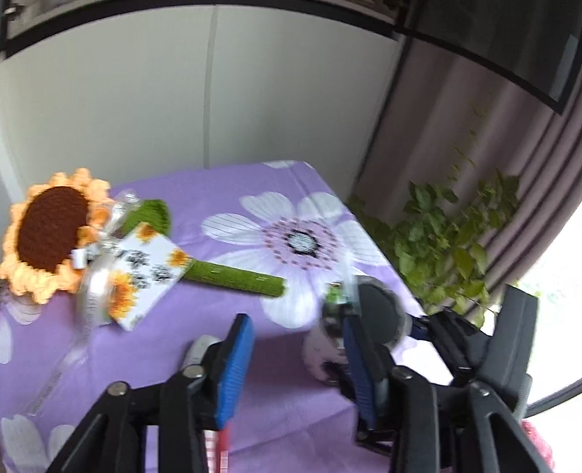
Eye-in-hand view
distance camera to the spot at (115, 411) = 5 cm
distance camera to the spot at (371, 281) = 21 cm
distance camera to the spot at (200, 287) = 29 cm
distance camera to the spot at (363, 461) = 18 cm
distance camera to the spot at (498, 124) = 47 cm
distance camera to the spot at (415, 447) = 4 cm
